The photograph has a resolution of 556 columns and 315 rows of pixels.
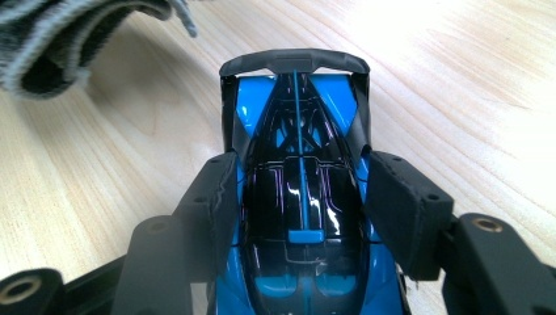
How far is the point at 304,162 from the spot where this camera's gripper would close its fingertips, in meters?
0.018

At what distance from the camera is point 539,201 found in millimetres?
131

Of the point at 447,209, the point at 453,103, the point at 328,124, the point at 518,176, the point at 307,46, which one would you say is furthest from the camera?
the point at 307,46

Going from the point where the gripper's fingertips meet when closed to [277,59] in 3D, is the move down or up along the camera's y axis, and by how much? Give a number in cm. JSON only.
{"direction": "up", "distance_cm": 5.0}

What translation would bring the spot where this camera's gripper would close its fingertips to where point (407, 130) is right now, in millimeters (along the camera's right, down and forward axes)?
(61, -23, 39)

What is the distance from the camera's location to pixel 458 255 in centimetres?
6.3

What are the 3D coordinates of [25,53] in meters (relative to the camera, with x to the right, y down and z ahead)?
(-0.102, -0.043, 0.115)

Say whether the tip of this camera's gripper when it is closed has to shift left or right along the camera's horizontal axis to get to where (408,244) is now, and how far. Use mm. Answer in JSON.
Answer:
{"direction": "right", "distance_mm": 25}

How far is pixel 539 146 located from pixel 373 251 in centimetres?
12.5

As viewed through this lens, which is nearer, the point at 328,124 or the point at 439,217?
the point at 439,217

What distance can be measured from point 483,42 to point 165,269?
0.736 ft

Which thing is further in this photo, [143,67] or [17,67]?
[143,67]

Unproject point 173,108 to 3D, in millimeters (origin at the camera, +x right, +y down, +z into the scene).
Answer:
(-58, -28, 161)

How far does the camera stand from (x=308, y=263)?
84 mm

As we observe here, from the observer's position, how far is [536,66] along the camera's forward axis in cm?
17.2

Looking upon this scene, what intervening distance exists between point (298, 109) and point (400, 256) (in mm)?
59

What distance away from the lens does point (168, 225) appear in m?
0.065

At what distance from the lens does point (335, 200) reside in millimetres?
92

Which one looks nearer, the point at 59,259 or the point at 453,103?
the point at 59,259

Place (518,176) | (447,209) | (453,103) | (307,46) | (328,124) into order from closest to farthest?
(447,209), (328,124), (518,176), (453,103), (307,46)

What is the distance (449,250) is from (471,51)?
0.167 metres

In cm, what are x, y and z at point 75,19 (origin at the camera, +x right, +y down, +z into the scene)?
(-8.4, -5.8, 11.8)

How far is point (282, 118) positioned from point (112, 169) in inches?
3.75

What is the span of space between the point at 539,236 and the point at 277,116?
0.413ft

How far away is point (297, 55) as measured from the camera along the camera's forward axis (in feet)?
0.399

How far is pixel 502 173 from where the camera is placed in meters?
0.138

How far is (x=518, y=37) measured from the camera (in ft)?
0.607
